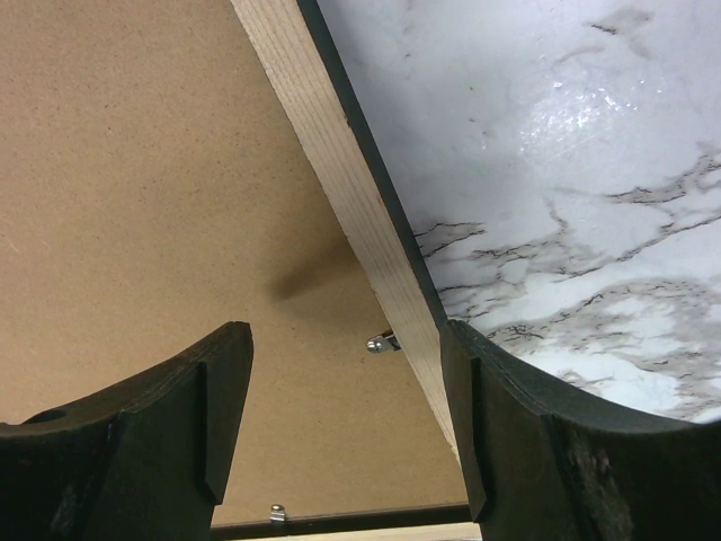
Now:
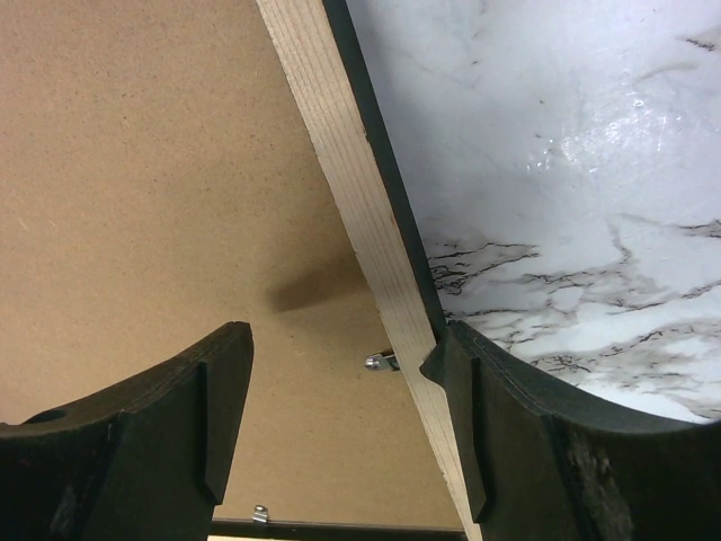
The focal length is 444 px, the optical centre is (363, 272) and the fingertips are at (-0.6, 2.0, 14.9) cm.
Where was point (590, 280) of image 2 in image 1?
[534, 251]
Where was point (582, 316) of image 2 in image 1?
[530, 286]
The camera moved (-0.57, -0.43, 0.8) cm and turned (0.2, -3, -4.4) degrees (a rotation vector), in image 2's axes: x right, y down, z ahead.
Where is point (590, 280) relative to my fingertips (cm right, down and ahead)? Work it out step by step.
In image 1: (534, 251)
Lens distortion: small
Corrected for the turn = (534, 251) rotated by (-0.2, 3, 4.4) degrees = (562, 266)
Disparity in x = 562 - 590 = -28 px
Pixels from centre = 562 - 363 = 199 px
Depth = (focal length × move right - pixels from centre × move ahead) / disparity = (444 × (-0.57) - 199 × 0.8) / (-28) = (-253.08 - 159.2) / (-28) = -412.28 / (-28) = 14.7 cm
Right of the camera = (x - centre x) × depth / focal length = (590 - 363) × 14.7 / 444 = 7.5 cm
Down from the camera = (y - centre y) × depth / focal length = (280 - 272) × 14.7 / 444 = 0.3 cm
Offset = (right, down, depth) - fingertips = (7.5, 0.3, 14.7) - (-0.6, 2.0, 14.9) = (8.1, -1.7, -0.2) cm
Between the fingers? no
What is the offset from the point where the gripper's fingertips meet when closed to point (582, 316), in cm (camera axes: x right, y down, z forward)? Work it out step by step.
In image 1: (530, 286)
Lens distortion: small
Corrected for the turn = (530, 286) rotated by (-0.2, 3, 4.4) degrees = (555, 302)
Disparity in x = 555 - 582 = -27 px
Pixels from centre = 555 - 363 = 192 px
Depth = (focal length × move right - pixels from centre × move ahead) / disparity = (444 × (-0.57) - 192 × 0.8) / (-27) = (-253.08 - 153.6) / (-27) = -406.68 / (-27) = 15.1 cm
Right of the camera = (x - centre x) × depth / focal length = (582 - 363) × 15.1 / 444 = 7.4 cm
Down from the camera = (y - centre y) × depth / focal length = (316 - 272) × 15.1 / 444 = 1.5 cm
Offset = (right, down, depth) - fingertips = (7.4, 1.5, 15.1) - (-0.6, 2.0, 14.9) = (8.0, -0.5, 0.2) cm
Between the fingers? no
